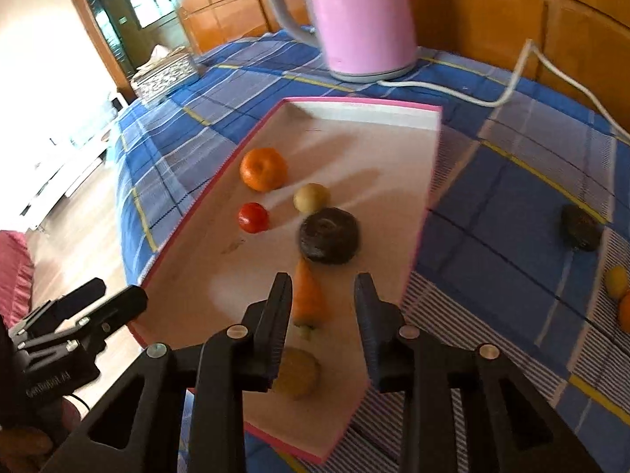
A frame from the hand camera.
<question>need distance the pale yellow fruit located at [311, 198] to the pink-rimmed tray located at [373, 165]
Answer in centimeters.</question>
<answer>My estimate is 7.3 centimeters.</answer>
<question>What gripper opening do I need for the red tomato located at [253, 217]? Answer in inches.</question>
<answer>Probably around 1.0 inches.</answer>
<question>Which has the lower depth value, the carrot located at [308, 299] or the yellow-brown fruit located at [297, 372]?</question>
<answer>The closer one is the yellow-brown fruit.</answer>
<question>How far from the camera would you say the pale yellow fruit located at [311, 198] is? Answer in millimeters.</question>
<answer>Estimated at 208 millimeters.</answer>
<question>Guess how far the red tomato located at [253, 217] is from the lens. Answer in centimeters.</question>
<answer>It's 20.9 centimeters away.</answer>
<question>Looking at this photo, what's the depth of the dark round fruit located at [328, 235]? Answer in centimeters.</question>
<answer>I'd estimate 18.0 centimeters.</answer>
